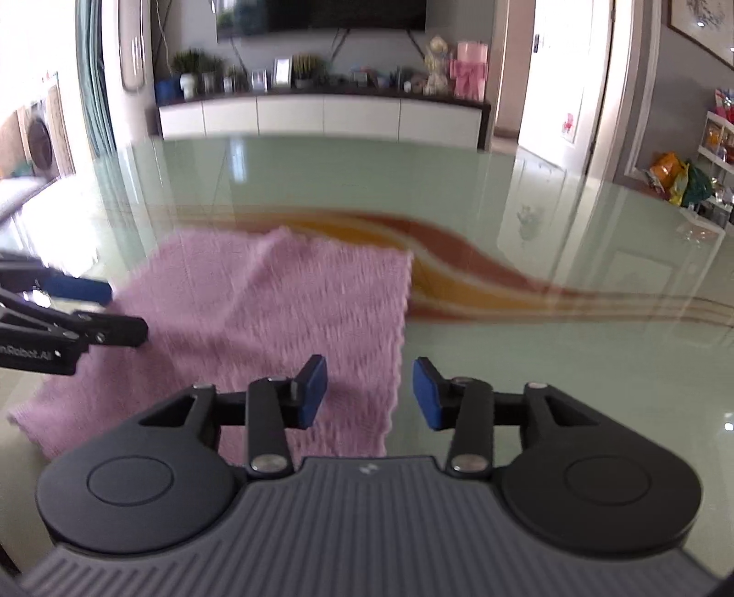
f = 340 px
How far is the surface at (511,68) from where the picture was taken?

2113 millimetres from the camera.

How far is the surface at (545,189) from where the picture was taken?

380 millimetres from the camera.

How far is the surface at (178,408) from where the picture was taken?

72 millimetres from the camera.

